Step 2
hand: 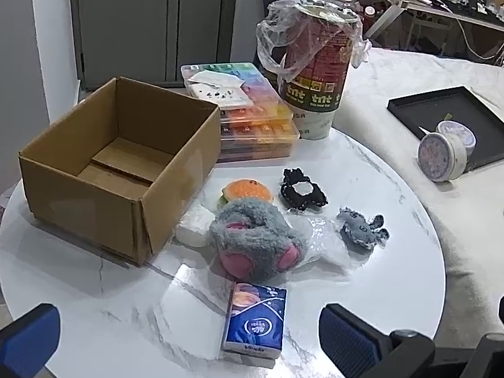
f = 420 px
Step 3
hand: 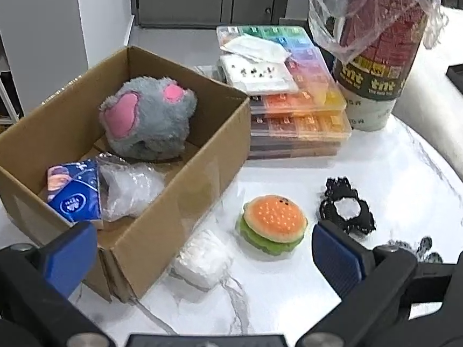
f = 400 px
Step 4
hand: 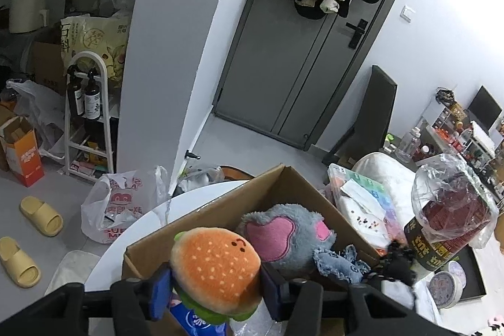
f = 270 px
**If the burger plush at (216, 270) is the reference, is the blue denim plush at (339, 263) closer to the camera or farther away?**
farther

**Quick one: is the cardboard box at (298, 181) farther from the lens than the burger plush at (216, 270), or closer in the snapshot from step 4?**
farther

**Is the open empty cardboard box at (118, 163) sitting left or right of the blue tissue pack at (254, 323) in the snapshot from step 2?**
left

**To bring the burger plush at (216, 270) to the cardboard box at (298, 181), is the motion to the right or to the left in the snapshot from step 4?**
right

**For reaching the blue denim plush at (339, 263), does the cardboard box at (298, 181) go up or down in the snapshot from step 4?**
down

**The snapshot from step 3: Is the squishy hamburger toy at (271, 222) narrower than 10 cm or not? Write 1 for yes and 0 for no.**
1

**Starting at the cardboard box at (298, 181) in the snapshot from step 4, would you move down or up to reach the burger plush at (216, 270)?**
down

